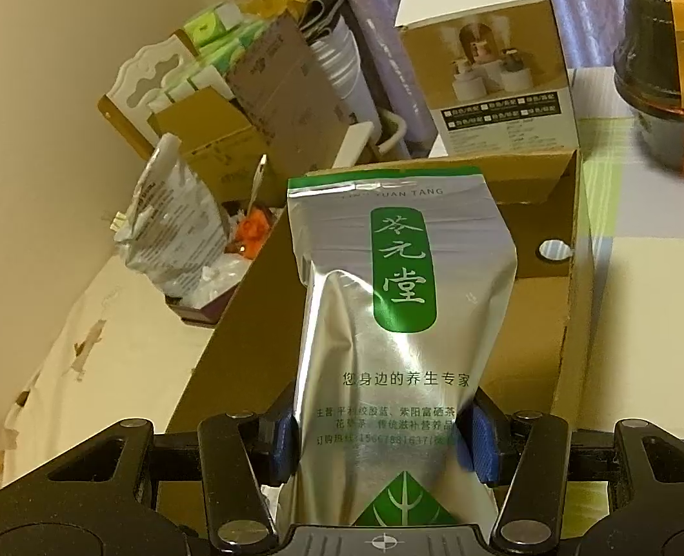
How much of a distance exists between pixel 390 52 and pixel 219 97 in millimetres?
771

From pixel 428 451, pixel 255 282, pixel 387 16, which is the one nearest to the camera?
pixel 428 451

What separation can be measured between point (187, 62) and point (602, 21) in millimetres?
1211

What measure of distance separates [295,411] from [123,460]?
48mm

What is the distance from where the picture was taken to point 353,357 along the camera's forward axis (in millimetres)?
117

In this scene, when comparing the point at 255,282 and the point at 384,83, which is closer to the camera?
the point at 255,282

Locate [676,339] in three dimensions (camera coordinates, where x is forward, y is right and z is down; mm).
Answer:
(278, 233, 44)

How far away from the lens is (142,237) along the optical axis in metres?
0.962

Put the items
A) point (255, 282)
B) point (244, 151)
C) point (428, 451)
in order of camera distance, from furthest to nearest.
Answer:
1. point (244, 151)
2. point (255, 282)
3. point (428, 451)

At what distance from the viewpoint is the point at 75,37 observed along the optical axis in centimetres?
123.1

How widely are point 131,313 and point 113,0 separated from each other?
1.057 meters

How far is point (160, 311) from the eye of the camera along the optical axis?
1.111 m

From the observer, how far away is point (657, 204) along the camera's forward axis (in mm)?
349

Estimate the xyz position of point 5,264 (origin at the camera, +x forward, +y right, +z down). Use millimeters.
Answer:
(1167, -992, -41)

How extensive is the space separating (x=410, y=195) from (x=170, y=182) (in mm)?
927

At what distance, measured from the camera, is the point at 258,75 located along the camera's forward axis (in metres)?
1.004

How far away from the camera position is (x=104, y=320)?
4.026 feet

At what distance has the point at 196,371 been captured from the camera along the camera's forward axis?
28.7cm

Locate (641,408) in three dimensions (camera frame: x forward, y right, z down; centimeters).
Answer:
(26.5, 19.5, 8.7)

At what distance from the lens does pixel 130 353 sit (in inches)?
42.14

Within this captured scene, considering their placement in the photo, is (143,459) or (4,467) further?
(4,467)

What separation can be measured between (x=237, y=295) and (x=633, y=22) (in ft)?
1.185
